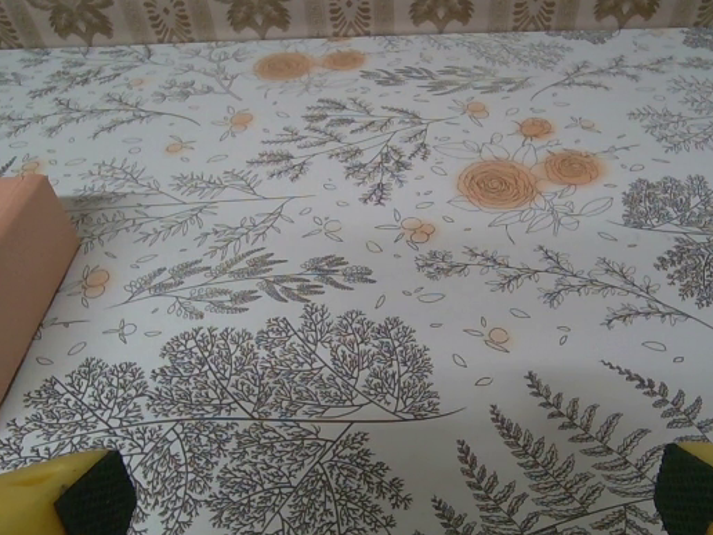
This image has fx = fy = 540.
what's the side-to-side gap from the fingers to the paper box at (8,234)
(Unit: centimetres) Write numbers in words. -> Fifteen centimetres left.
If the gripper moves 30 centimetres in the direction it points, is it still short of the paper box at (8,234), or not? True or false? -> False.
